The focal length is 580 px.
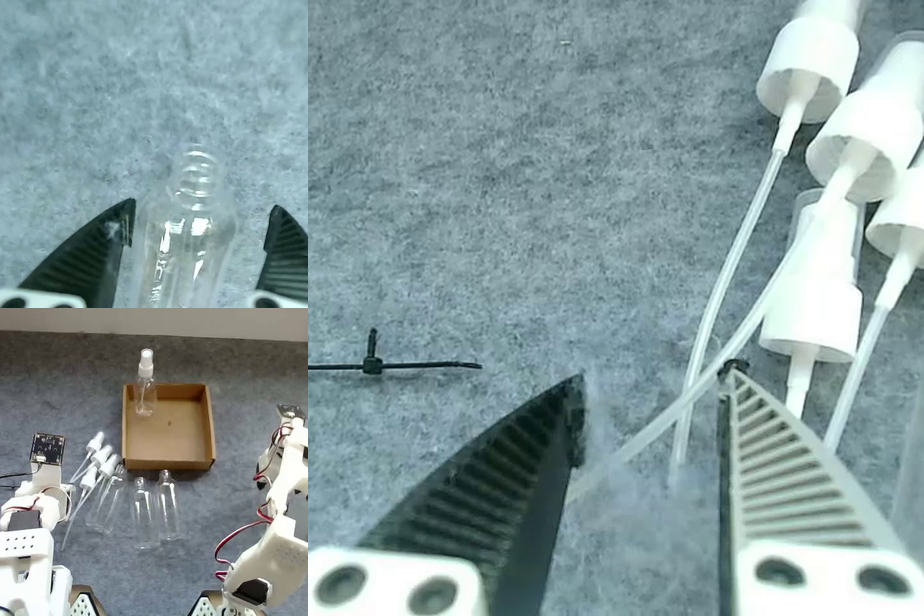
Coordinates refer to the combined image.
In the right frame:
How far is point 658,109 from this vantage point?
0.572 feet

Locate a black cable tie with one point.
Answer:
(371, 364)

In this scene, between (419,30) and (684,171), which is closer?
(684,171)

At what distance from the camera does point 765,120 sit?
0.17m

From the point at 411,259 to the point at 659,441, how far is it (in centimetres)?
9.5

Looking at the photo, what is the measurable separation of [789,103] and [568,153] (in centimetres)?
6.5

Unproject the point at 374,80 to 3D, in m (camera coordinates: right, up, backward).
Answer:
(-0.081, 0.077, -0.193)

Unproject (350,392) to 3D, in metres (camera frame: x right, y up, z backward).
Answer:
(-0.081, -0.026, -0.176)

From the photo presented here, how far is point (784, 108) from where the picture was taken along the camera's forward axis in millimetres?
161

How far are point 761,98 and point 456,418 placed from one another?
126mm

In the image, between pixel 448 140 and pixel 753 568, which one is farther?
pixel 448 140

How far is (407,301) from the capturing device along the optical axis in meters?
0.18

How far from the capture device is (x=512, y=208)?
17.7 centimetres

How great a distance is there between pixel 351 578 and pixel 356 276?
128 mm

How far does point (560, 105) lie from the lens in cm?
18.0

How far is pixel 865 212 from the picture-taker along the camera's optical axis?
0.16 metres

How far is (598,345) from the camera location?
0.17 m

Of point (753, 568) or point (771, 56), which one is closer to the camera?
point (753, 568)
